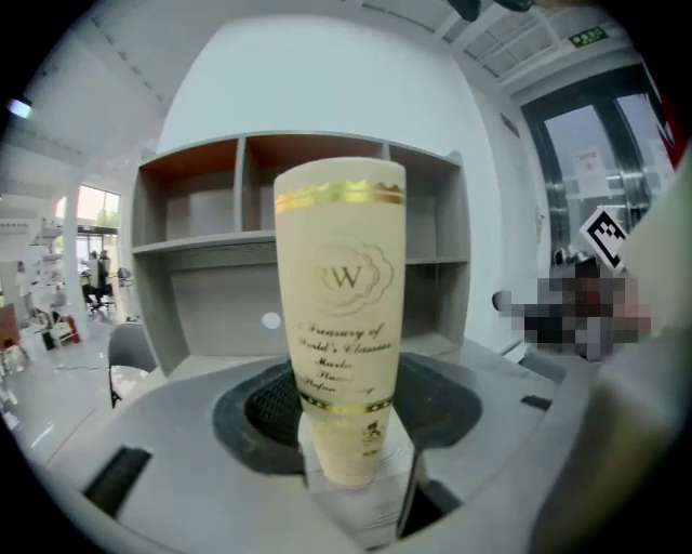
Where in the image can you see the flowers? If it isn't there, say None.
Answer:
None
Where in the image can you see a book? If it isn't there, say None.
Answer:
343,315
